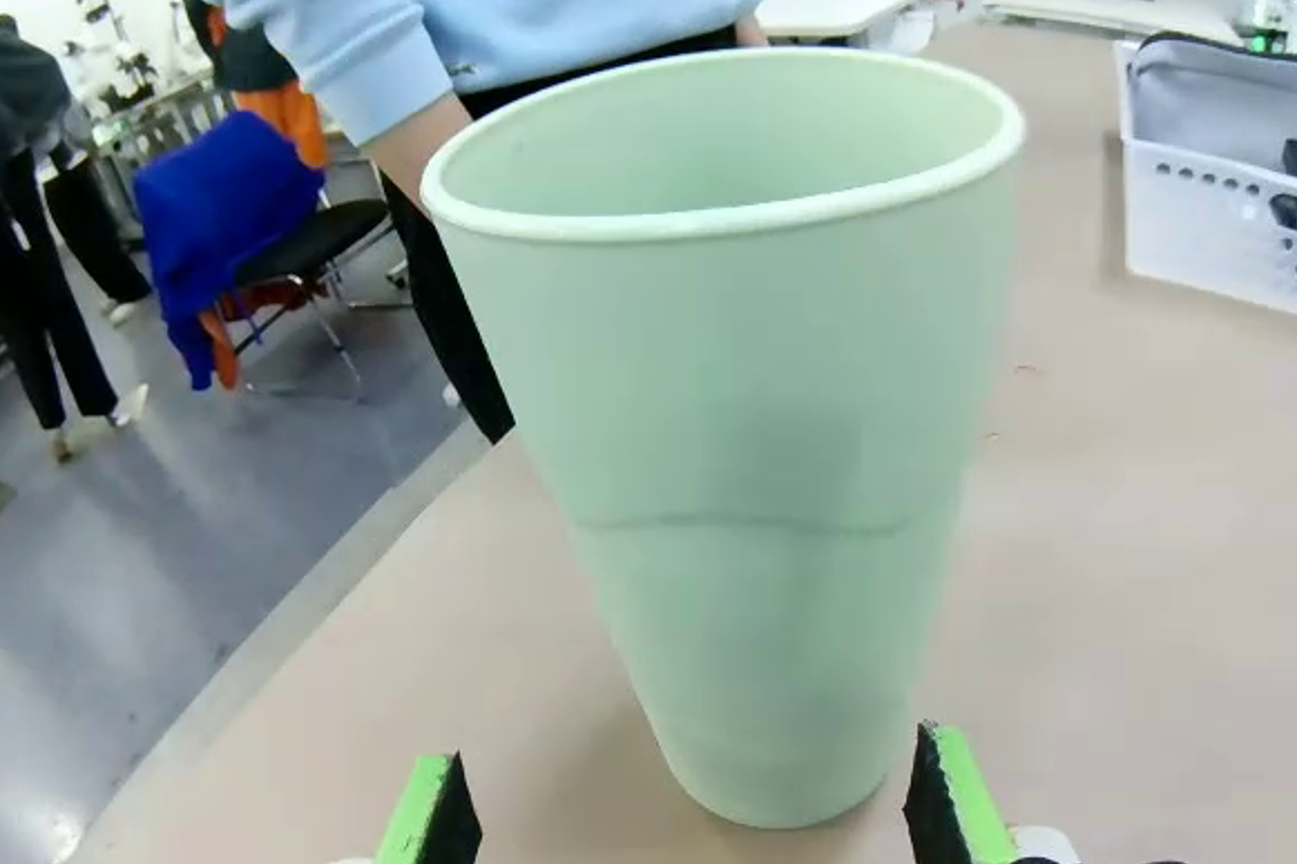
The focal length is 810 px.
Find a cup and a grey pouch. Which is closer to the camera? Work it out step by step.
Cup: pixel (731, 260), depth ≈ 8.0 cm
Grey pouch: pixel (1208, 97), depth ≈ 39.0 cm
Compare the depths: 8.0 < 39.0
Closer: cup
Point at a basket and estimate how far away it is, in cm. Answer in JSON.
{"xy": [1202, 231], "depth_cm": 30.7}
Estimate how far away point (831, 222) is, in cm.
7.7
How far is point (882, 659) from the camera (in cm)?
14.5
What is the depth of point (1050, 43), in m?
0.719
